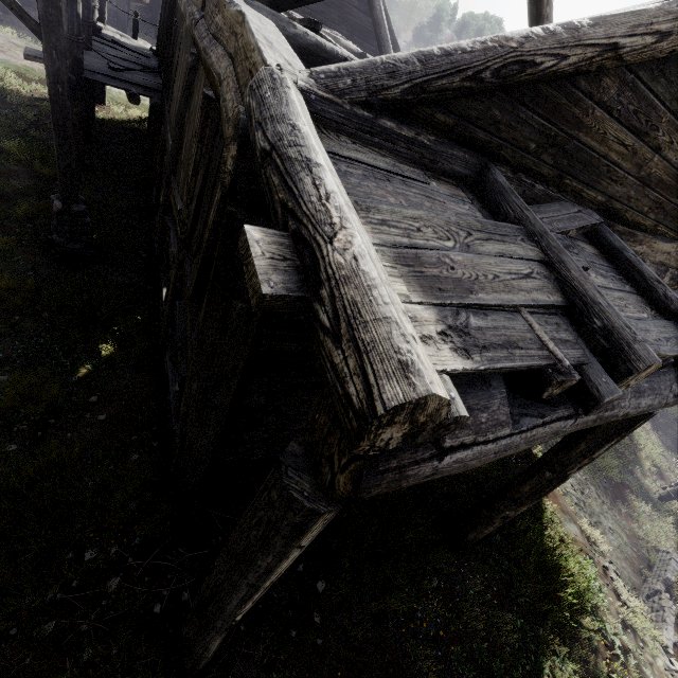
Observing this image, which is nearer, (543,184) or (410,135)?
(410,135)

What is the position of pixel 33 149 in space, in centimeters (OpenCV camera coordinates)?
(-859, -532, 953)

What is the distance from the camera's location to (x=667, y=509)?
1452 cm

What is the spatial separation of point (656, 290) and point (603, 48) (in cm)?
266

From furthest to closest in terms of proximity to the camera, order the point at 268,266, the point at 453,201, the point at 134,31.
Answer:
1. the point at 134,31
2. the point at 453,201
3. the point at 268,266

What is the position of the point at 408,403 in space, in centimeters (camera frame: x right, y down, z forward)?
(24, 22, 117)

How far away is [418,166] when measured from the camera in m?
2.95

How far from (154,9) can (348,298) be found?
34.8 meters

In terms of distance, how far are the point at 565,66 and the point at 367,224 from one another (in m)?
2.38

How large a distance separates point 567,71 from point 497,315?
2.36 m

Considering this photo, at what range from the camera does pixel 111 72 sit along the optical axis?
9.25m

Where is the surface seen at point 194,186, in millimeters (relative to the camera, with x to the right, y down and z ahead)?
(-1916, -2014, 4492)

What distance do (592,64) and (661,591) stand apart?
14.2 m

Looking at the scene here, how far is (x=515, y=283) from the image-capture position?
2.38m

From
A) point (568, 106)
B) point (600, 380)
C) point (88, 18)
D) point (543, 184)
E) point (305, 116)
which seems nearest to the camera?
point (305, 116)

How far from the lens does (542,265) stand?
276 cm

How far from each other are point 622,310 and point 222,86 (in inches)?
175

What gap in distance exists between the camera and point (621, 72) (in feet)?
10.2

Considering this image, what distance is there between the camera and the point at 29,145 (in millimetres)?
9398

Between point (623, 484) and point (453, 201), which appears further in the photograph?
point (623, 484)

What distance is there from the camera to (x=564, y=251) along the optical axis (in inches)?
111

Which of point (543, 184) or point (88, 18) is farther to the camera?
point (88, 18)

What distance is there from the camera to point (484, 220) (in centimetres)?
271
